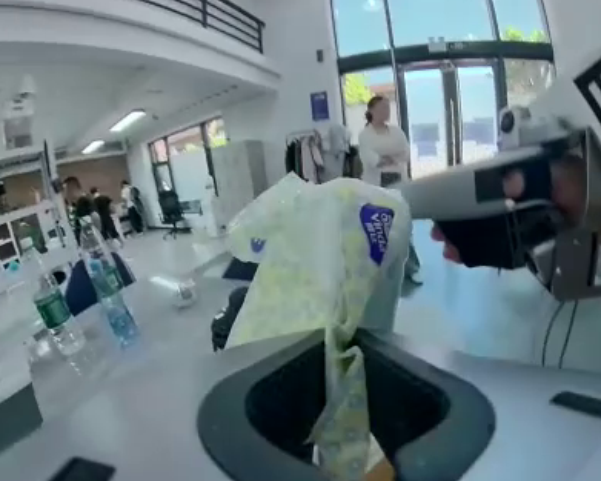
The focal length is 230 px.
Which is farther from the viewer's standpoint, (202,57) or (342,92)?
(342,92)

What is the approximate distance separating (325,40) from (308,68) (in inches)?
20.88

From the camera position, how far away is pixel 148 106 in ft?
12.18

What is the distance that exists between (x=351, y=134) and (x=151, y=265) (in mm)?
4048

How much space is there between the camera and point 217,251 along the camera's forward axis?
4.06 m

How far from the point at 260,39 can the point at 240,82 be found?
1.20m

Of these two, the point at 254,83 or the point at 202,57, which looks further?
the point at 254,83

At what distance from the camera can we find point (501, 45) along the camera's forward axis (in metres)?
1.89

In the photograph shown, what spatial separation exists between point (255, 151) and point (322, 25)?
7.929 ft

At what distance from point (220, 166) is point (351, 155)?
7.924 ft

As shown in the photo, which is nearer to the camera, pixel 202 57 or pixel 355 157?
pixel 202 57

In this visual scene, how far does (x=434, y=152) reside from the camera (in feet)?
10.03

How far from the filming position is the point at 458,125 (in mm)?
2710

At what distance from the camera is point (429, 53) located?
244.9cm

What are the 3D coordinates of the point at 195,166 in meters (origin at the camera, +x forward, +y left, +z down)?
(5.399, 2.604, -1.758)

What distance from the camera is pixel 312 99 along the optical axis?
131.95 inches

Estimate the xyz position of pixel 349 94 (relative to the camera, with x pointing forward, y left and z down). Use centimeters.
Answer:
(326.7, -74.6, -237.7)

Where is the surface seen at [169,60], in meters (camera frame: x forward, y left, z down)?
(1.896, 1.439, -1.812)

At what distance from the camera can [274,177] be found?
13.739 ft

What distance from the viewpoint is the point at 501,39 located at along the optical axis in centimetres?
186.5

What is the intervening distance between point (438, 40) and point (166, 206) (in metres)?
6.91
